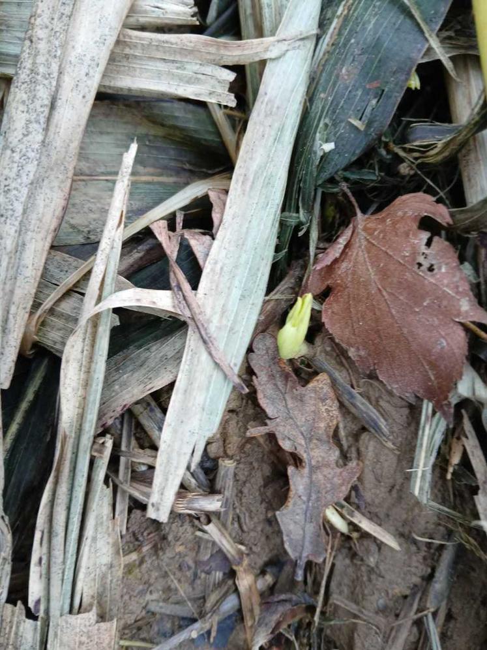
[INFO] the dried plant stalk at pixel (124,472) depth from viewpoint: 0.277 m
[INFO] measured depth of the young sprout at pixel (295,329): 0.262 m
[INFO] estimated 3D distance, the brown oak leaf at pixel (305,441) to the dried plant stalk at pixel (124,472): 0.069 m
[INFO] the brown oak leaf at pixel (305,441) depth: 0.273 m
[INFO] depth of the spot at (243,521): 0.284 m
[INFO] distance camera to the spot at (358,447): 0.280 m
